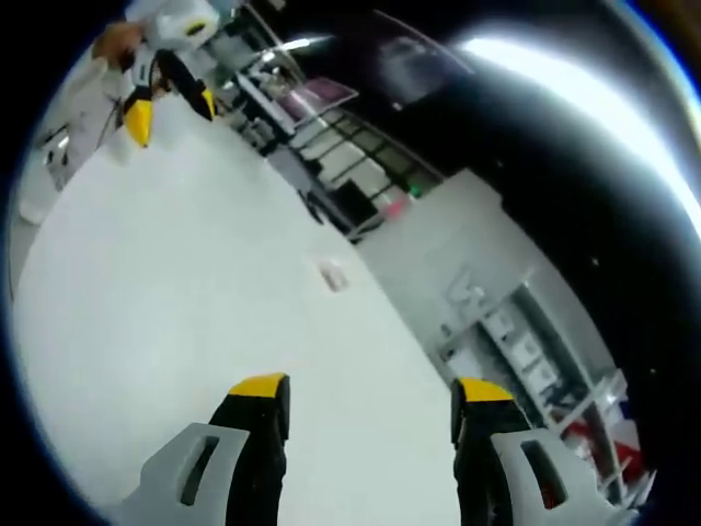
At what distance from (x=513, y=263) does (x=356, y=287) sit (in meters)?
2.65

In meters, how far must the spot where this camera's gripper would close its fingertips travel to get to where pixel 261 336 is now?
0.13

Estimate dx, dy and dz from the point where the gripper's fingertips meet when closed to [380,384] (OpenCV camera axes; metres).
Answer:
(0.016, 0.130, 0.229)

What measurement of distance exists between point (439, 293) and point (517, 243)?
49.99 inches

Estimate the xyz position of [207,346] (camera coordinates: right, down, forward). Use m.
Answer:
(-0.112, 0.052, 0.131)

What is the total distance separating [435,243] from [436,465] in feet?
9.09

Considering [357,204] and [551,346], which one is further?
[357,204]

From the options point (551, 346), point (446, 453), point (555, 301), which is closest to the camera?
point (446, 453)

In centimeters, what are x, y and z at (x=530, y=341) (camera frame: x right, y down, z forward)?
(151.1, 62.0, 165.0)

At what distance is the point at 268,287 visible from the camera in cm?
26.2

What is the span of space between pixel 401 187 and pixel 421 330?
2.54 meters

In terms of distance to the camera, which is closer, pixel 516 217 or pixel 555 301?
pixel 555 301

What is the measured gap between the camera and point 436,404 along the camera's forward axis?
22.46 inches

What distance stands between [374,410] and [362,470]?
11.2 centimetres

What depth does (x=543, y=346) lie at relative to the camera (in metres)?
1.96

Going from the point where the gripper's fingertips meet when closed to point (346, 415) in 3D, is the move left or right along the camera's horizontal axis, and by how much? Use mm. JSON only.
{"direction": "left", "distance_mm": 31}

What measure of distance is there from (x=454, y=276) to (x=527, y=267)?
1.02 metres

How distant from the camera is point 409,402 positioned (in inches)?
15.99

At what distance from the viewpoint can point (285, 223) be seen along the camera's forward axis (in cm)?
47.3

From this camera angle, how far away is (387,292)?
2877 mm

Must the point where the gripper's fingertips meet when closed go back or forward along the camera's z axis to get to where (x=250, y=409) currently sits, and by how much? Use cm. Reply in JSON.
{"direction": "back", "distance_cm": 5.8}

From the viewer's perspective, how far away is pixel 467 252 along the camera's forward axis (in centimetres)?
272.1

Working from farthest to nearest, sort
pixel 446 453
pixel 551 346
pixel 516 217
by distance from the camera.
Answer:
pixel 516 217 → pixel 551 346 → pixel 446 453

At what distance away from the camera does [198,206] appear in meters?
0.21

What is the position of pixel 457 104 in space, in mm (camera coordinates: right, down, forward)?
(1246, -2269, 2324)

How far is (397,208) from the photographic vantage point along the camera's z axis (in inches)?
117.64

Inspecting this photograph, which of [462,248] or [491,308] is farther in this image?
[462,248]
